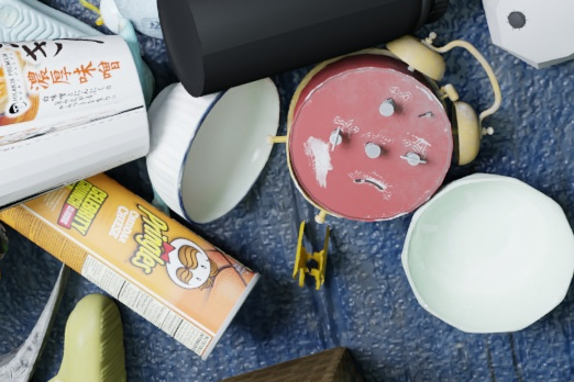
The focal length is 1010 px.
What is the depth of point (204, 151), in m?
0.702
